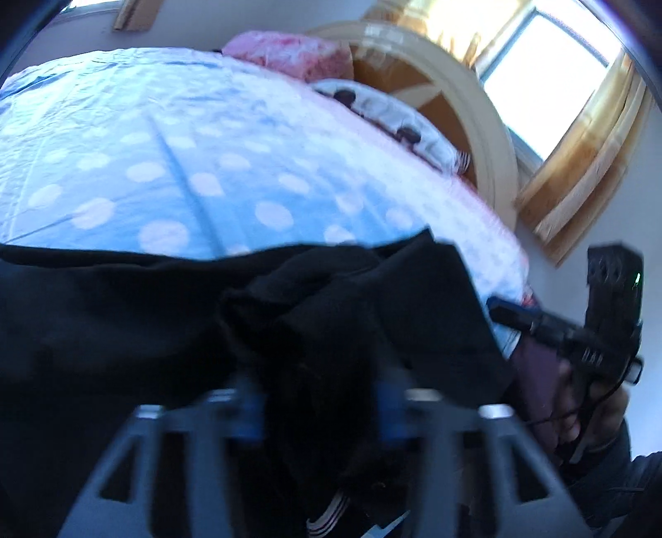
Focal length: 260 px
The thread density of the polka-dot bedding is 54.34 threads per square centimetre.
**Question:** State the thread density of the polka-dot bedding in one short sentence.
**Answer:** The thread density of the polka-dot bedding is 54.34 threads per square centimetre.

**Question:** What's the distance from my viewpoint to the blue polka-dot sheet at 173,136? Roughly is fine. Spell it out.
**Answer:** nineteen centimetres

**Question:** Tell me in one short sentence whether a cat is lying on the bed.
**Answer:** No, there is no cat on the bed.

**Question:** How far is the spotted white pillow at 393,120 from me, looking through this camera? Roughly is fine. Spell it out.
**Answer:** sixty-eight centimetres

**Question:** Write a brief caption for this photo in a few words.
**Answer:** Gripper facing dark cloth beside a bed

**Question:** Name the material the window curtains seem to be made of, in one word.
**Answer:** Fabric

